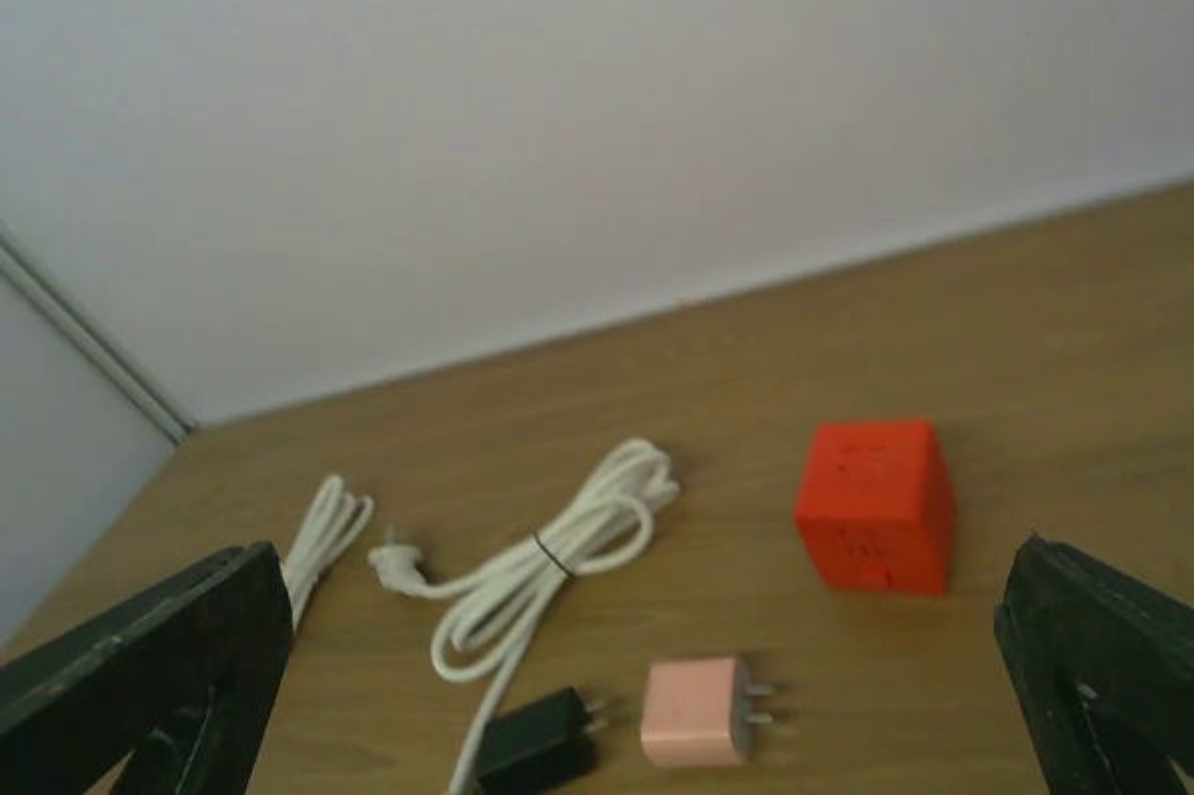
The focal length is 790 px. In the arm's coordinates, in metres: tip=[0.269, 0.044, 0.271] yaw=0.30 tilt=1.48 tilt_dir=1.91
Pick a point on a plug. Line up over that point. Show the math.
Plug: pixel (535, 745)
Where the gripper would land: below the picture
Offset right in the picture ≈ -0.159 m
Offset up in the picture ≈ 0.134 m
Picture right, in the arm's axes = (cos(yaw), sin(yaw)) = (cos(0.30), sin(0.30)) = (0.955, 0.296)
Picture up, in the arm's axes = (-sin(yaw), cos(yaw)) = (-0.296, 0.955)
Move = offset right × picture right + offset up × picture up = -0.159 × (0.955, 0.296) + 0.134 × (-0.296, 0.955) = (-0.192, 0.081) m
Target = tip + move = (0.269, 0.044) + (-0.192, 0.081) = (0.077, 0.125) m
Length of the move = √((-0.192)² + 0.081²) = 0.208 m
Lined up already (within 0.02 m)? 0.208 ≥ 0.02, so no
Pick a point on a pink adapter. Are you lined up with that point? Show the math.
Pink adapter: pixel (696, 715)
Where the gripper would land: below the picture
Offset right in the picture ≈ -0.082 m
Offset up in the picture ≈ 0.132 m
Picture right, in the arm's axes = (cos(yaw), sin(yaw)) = (cos(0.30), sin(0.30)) = (0.955, 0.296)
Picture up, in the arm's axes = (-sin(yaw), cos(yaw)) = (-0.296, 0.955)
Move = offset right × picture right + offset up × picture up = -0.082 × (0.955, 0.296) + 0.132 × (-0.296, 0.955) = (-0.117, 0.102) m
Target = tip + move = (0.269, 0.044) + (-0.117, 0.102) = (0.152, 0.146) m
Length of the move = √((-0.117)² + 0.102²) = 0.155 m
Lined up (within 0.02 m)? 0.155 ≥ 0.02, so no
